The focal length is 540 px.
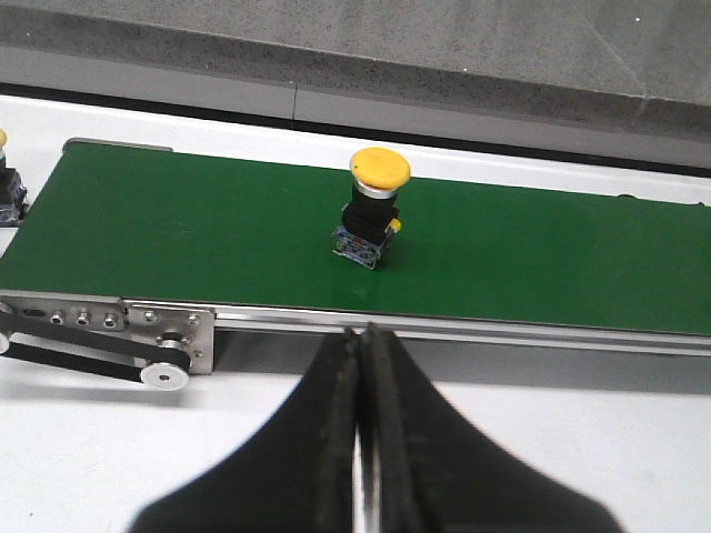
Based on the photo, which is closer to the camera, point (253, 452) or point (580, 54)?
point (253, 452)

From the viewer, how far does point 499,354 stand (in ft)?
1.393

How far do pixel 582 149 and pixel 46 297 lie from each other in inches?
22.52

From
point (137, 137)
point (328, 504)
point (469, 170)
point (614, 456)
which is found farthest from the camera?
point (469, 170)

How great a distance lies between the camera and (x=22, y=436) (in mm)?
321

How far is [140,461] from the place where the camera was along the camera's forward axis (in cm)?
32.2

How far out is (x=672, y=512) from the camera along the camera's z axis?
35.2cm

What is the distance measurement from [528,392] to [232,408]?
212mm

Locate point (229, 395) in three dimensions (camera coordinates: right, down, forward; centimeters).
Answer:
(-8.4, 10.2, 36.1)

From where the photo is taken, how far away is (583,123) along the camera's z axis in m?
0.606

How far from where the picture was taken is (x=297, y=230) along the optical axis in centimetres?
38.5

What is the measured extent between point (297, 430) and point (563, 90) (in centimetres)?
57.7

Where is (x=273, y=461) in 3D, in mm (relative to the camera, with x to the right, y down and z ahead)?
(-10, 27, 68)

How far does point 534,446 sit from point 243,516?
1.179 ft

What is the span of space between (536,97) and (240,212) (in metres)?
0.358

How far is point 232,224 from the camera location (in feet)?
1.244

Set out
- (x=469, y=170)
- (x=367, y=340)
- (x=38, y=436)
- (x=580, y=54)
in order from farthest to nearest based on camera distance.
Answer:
(x=580, y=54) → (x=469, y=170) → (x=38, y=436) → (x=367, y=340)

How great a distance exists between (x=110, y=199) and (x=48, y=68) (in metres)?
0.264

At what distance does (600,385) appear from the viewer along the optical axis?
417mm

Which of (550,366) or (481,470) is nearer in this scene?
(481,470)

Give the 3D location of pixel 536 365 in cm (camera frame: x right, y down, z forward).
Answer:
(13.9, 9.6, 42.3)

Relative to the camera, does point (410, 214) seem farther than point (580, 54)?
No

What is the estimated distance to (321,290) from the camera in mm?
348
